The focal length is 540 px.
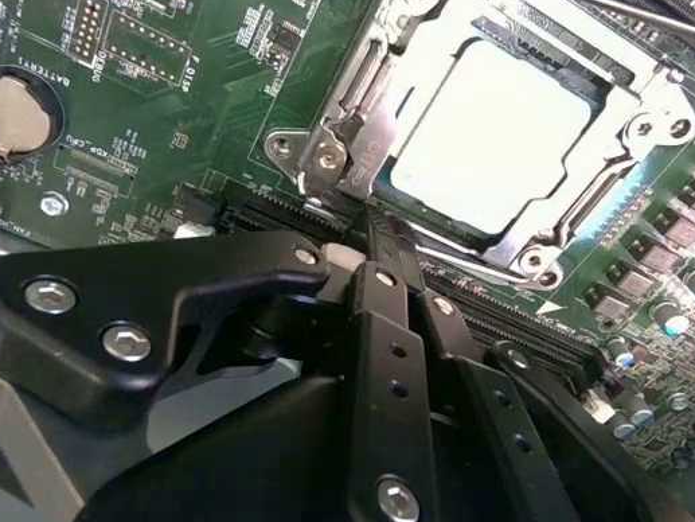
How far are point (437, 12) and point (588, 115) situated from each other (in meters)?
0.05

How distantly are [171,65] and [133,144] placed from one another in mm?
25

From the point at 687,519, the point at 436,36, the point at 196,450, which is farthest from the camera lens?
the point at 436,36

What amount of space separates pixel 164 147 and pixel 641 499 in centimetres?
13.6

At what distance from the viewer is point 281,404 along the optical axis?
0.08m

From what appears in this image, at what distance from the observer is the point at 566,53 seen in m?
0.13

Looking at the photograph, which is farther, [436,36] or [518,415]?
[436,36]

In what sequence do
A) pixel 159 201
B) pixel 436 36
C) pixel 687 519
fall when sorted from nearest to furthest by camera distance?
1. pixel 687 519
2. pixel 436 36
3. pixel 159 201

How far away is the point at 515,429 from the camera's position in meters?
0.09

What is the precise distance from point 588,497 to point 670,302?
0.11m

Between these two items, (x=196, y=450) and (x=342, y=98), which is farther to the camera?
(x=342, y=98)

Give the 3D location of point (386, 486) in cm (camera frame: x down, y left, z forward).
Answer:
(2.7, -0.5, 6.4)

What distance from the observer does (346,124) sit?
13.9 centimetres

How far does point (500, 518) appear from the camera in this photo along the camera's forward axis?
7.1cm

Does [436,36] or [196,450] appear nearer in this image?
[196,450]

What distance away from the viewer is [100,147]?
14.7 centimetres

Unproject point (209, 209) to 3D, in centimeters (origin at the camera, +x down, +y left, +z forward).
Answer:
(-1.3, 3.6, 13.8)

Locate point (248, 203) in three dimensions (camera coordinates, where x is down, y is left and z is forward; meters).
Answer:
(-0.016, 0.028, 0.151)

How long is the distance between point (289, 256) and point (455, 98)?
6.0cm

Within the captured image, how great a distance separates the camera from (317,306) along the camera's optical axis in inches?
4.25

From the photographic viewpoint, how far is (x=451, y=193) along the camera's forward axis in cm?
14.7

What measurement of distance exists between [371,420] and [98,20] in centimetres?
11.8

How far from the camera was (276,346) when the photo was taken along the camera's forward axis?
0.11m
